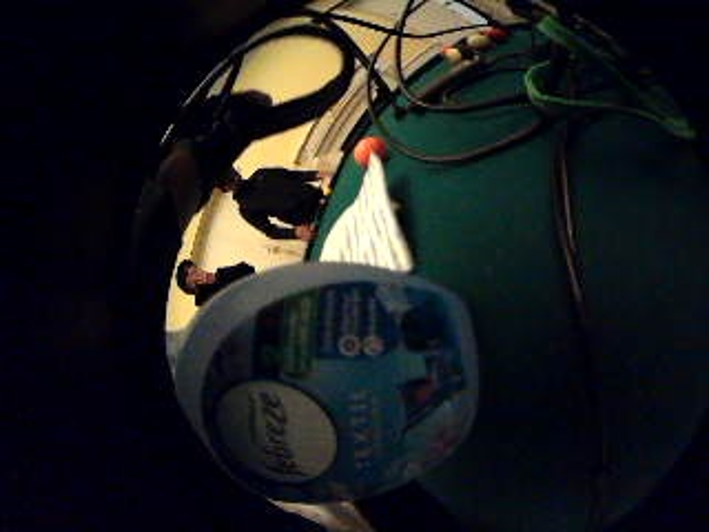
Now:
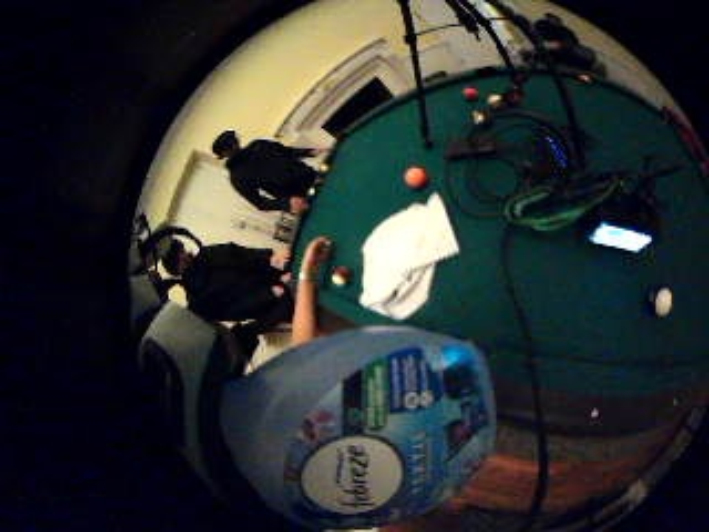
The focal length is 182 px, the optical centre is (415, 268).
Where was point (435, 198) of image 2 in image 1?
[373, 161]
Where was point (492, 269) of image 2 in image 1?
[497, 325]
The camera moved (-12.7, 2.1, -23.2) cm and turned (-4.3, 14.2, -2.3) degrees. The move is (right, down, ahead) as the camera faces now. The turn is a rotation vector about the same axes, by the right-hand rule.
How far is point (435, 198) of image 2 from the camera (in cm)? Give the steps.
Match in image 1: (373, 161)
Lens distortion: too large to triangulate
Depth: about 38.4 cm
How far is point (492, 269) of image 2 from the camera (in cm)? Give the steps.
Match in image 1: (497, 325)
Lens distortion: too large to triangulate
Depth: about 32.2 cm
